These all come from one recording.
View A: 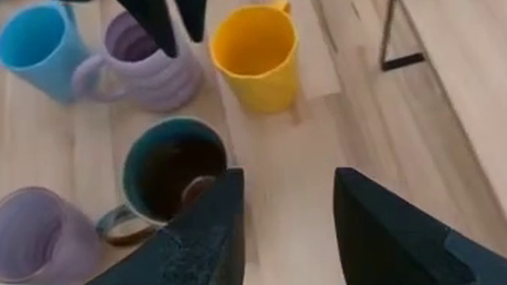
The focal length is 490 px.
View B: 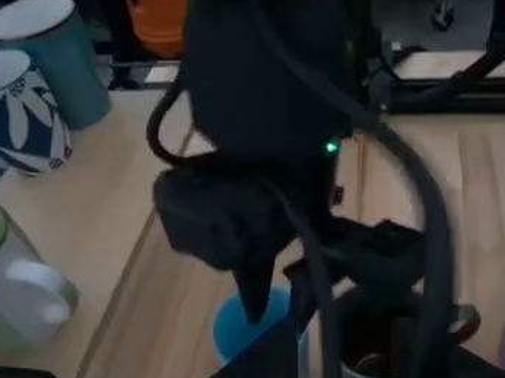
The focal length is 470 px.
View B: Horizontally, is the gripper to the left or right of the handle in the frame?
Right
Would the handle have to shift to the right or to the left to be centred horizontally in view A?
Right
